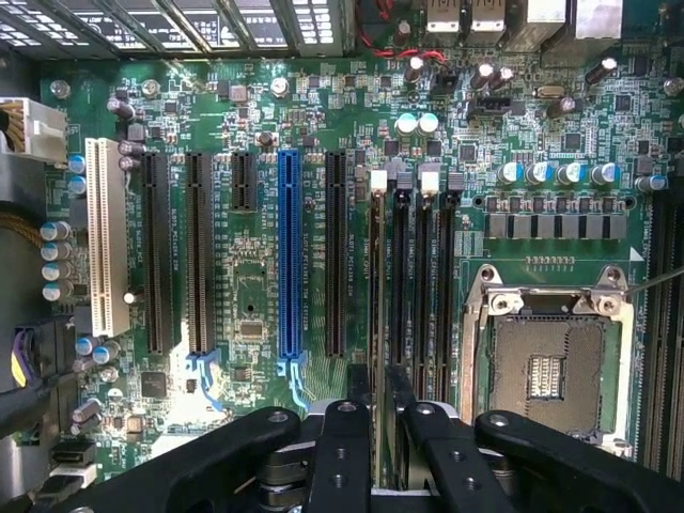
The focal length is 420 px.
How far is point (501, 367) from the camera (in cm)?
19.0
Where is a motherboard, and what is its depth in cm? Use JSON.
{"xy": [302, 219], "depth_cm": 18.9}
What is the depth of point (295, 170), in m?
0.181
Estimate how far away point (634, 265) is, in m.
0.186
